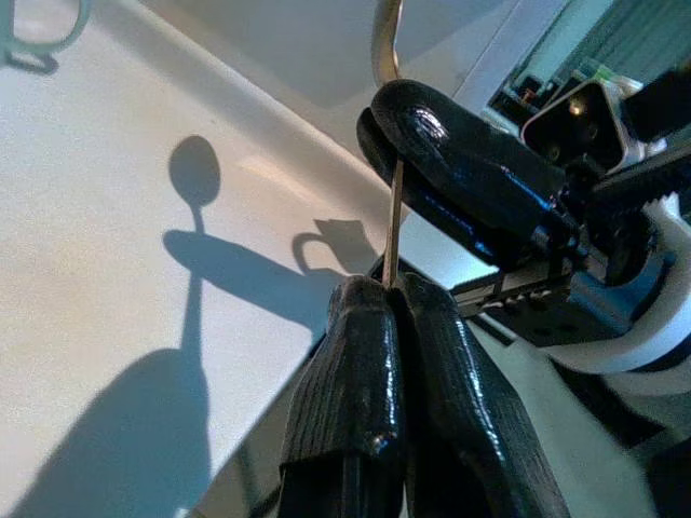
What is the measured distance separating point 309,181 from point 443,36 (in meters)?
0.123

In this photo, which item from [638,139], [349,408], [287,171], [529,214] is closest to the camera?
[349,408]

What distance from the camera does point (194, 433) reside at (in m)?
0.144

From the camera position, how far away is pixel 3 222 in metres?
0.164

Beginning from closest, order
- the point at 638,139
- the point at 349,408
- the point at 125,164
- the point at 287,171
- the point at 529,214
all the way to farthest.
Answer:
the point at 349,408
the point at 529,214
the point at 638,139
the point at 125,164
the point at 287,171

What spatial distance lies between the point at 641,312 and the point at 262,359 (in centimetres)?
13.5

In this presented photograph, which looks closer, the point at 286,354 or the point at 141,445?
the point at 141,445

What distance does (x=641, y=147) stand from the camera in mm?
160

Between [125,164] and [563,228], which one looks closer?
[563,228]

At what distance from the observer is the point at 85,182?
0.203 metres

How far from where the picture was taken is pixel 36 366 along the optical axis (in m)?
0.133

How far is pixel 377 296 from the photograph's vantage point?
0.084 m

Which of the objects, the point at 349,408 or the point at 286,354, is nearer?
the point at 349,408

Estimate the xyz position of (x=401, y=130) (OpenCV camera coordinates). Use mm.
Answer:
(13, -34, 115)

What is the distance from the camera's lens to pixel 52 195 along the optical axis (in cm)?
18.6

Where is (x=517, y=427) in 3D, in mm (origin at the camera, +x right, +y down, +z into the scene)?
(24, 24, 62)

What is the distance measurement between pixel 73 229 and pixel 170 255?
1.51 inches

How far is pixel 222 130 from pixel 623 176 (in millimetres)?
257

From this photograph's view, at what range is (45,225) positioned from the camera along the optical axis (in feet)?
0.569

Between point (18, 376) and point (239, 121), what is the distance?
224mm

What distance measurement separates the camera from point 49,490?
114 mm

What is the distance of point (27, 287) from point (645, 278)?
200 mm

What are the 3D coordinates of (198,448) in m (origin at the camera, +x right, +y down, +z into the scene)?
(-0.049, 0.061, 0.141)
